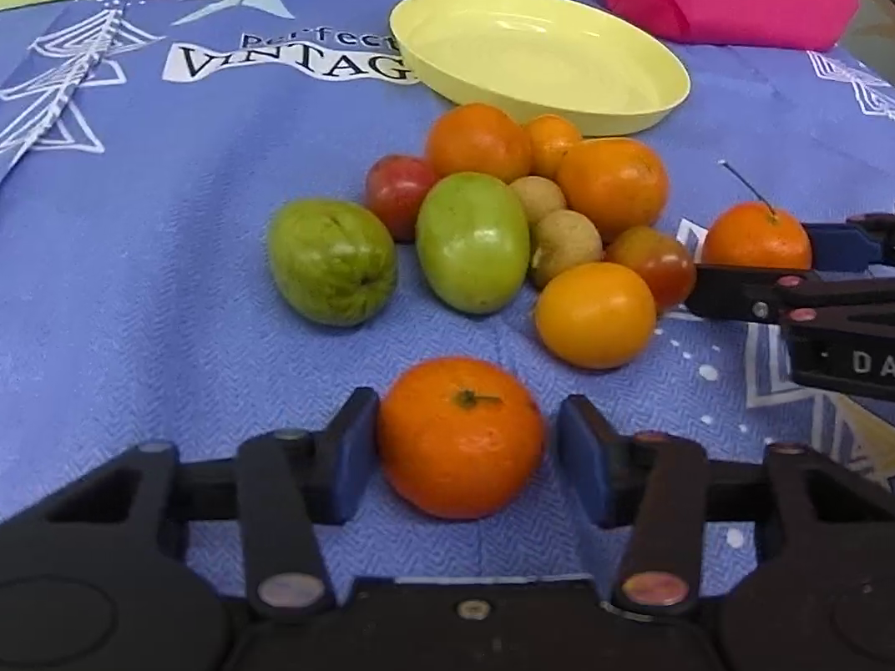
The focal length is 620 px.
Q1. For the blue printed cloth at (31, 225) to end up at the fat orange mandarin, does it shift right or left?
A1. right

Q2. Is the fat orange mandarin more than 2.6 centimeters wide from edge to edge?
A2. yes

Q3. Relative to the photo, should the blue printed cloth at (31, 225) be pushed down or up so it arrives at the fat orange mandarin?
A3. down

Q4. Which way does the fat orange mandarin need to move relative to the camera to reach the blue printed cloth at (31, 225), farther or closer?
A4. farther

